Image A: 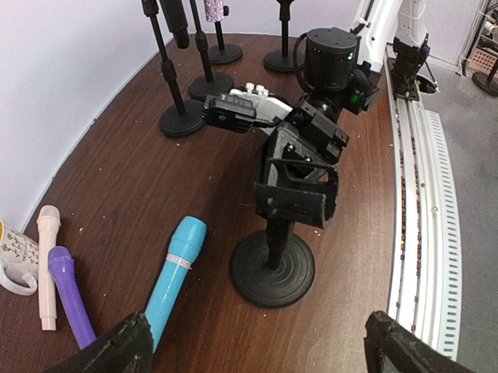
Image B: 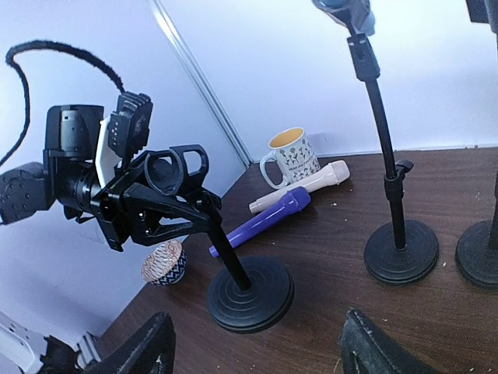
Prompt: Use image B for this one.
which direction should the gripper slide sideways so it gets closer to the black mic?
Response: Right.

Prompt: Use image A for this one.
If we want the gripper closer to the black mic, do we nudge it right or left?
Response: Left.

